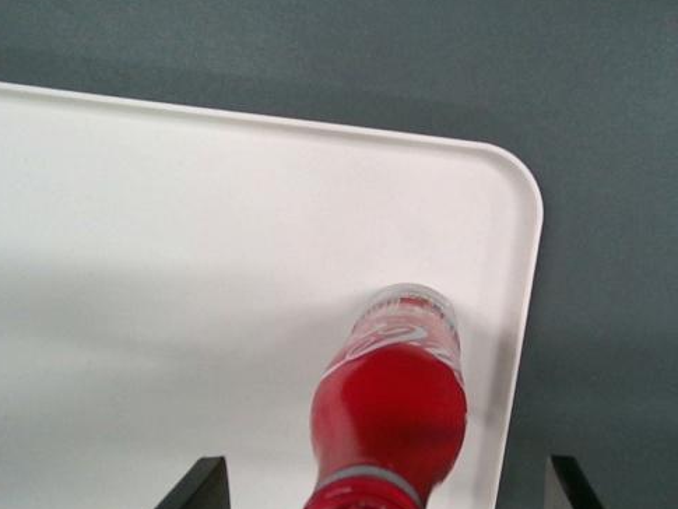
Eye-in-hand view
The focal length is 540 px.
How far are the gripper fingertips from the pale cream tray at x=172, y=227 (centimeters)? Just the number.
19.3
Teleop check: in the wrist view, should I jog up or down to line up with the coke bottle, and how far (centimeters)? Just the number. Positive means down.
-1.6
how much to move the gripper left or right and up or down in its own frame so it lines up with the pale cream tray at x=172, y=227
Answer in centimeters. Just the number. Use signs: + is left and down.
[12.0, -6.5]
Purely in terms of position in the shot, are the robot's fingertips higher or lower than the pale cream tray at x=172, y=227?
lower
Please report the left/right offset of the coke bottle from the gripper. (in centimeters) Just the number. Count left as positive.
-0.3
